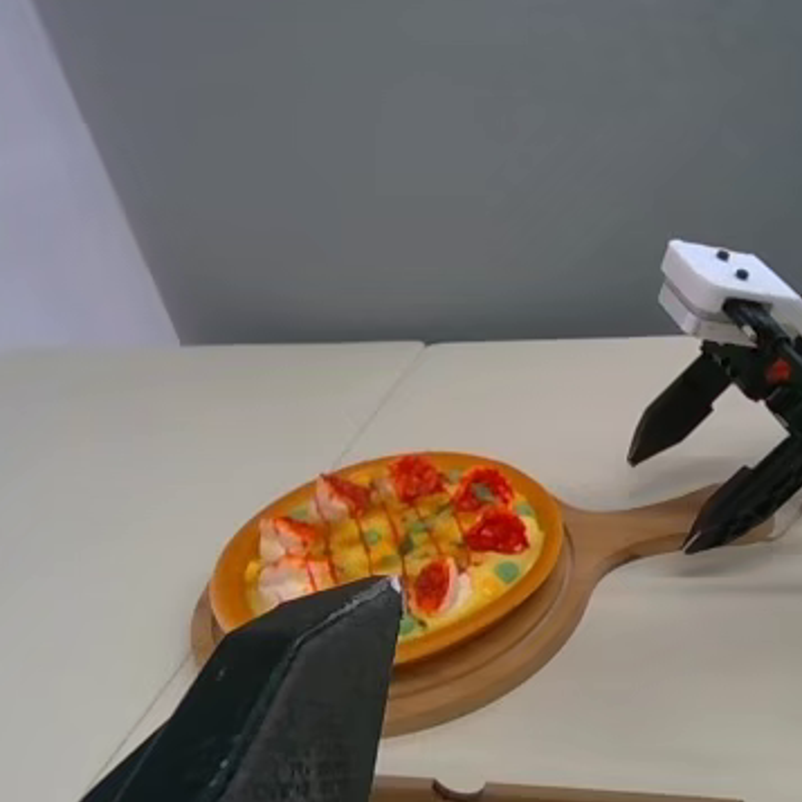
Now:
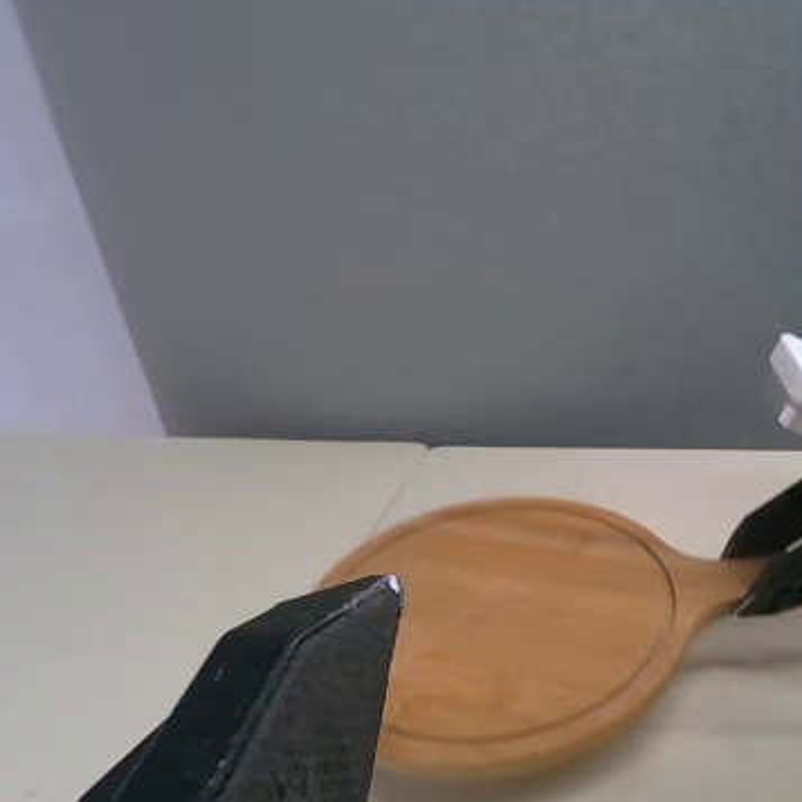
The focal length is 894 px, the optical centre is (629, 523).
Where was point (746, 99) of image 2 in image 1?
out of view
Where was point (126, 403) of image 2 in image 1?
[140, 317]
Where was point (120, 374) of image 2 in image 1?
[131, 288]
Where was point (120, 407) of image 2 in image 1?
[134, 322]
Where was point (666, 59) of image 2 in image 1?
out of view
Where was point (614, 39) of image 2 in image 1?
out of view
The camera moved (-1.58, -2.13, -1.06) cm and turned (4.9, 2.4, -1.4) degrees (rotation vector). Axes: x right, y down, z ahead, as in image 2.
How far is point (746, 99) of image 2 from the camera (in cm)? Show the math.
Match in image 1: out of view, so can't triangulate
Depth by eye ≈ 59.4 cm
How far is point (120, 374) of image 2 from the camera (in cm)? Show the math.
Match in image 1: (131, 288)
Lens distortion: small
Corrected for the turn = (131, 288) rotated by (-4.9, -2.4, 1.4) degrees = (96, 351)
Disparity in x = 96 - 120 = -24 px
Pixels from centre = 96 - 629 = -533 px
Depth = (focal length · move right - pixels from centre · move ahead) / disparity = (894 · (-1.58) - (-533) · (-1.06)) / (-24) = (-1412.52 - 564.98) / (-24) = -1977.5 / (-24) = 82.4 cm
